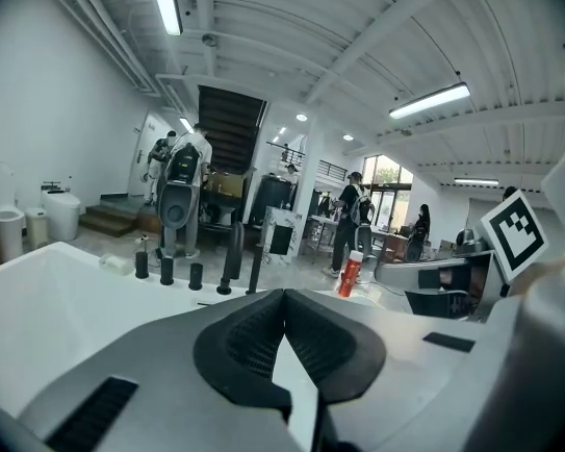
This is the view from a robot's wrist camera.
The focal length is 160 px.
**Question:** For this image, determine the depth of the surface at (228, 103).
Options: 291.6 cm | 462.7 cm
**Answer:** 291.6 cm

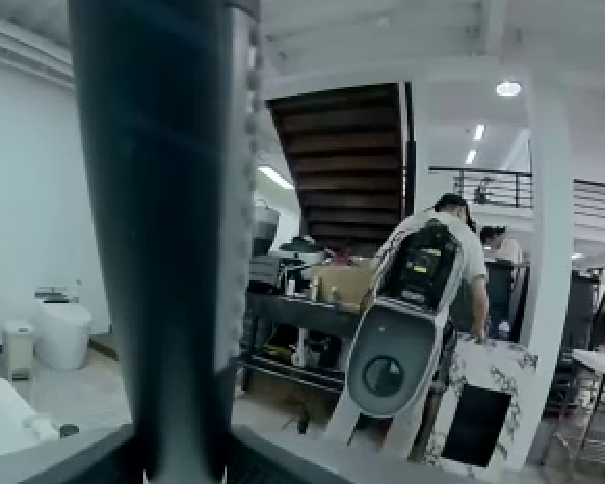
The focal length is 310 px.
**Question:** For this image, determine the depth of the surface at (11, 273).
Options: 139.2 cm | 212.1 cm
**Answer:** 212.1 cm

